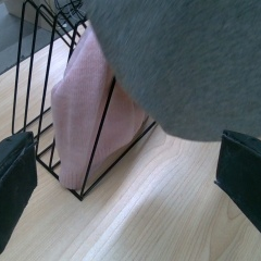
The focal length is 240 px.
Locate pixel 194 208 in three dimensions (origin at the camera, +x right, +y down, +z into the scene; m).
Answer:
(0.077, 0.096, 0.301)

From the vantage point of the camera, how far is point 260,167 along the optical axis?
8.0 centimetres

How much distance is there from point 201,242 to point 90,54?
237mm

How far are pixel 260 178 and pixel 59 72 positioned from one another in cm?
43.8

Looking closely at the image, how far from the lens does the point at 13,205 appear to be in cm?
7.5

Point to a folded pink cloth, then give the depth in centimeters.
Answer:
(88, 119), 21.1 centimeters

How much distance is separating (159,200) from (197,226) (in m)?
0.05

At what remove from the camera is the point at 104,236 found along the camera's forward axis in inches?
10.83

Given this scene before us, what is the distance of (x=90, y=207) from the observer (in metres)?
0.30

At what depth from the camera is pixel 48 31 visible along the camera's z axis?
63.84 inches

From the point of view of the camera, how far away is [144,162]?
33.8 cm

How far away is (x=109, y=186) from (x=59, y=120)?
0.436ft

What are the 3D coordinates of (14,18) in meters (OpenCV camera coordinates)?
(-0.908, -0.885, 1.744)

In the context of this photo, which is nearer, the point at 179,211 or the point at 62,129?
the point at 62,129

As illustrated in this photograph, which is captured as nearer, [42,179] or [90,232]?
[90,232]

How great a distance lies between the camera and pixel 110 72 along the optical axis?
0.650 feet

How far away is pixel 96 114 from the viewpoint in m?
0.21
